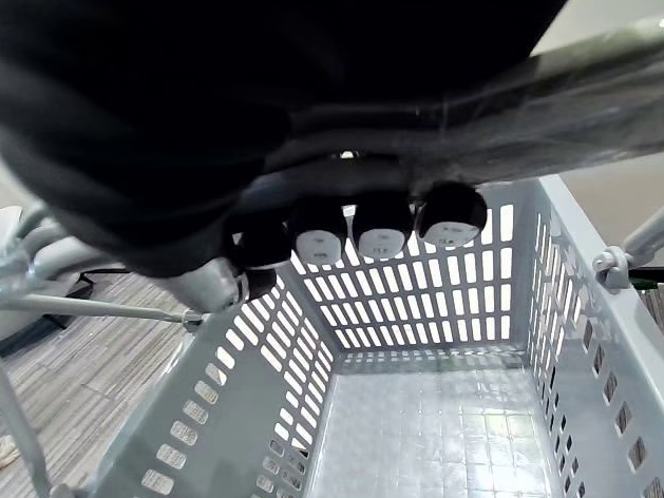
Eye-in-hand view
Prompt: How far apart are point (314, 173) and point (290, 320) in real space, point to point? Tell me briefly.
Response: Looks like 26.8 cm.

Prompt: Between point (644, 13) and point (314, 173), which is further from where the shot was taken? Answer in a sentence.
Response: Point (644, 13) is the more distant one.

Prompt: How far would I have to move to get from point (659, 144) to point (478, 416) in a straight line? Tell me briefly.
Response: Just about 30.2 cm.

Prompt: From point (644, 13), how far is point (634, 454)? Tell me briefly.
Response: Straight line: 75.2 cm.

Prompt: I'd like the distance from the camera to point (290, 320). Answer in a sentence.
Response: It's roughly 32.8 cm from the lens.

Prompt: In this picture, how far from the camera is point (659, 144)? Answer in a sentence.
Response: I'd estimate 7.1 cm.

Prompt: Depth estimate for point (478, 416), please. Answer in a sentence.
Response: It's about 30.1 cm away.

